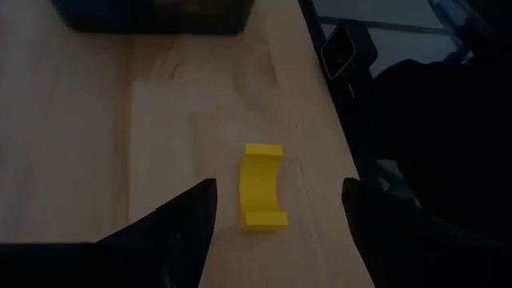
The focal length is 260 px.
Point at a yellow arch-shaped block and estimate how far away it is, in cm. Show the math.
Pixel: (262, 186)
Edges: (261, 143), (263, 230)
Apparent size = sqrt((263 - 261)^2 + (230 - 143)^2) = 87 px
Actual size ≈ 6.4 cm
Distance = focal length * actual size / apparent size = 260 * 6.4 / 87 = 19.1 cm
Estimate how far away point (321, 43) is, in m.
0.304
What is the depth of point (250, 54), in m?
0.277
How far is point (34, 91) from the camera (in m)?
0.207
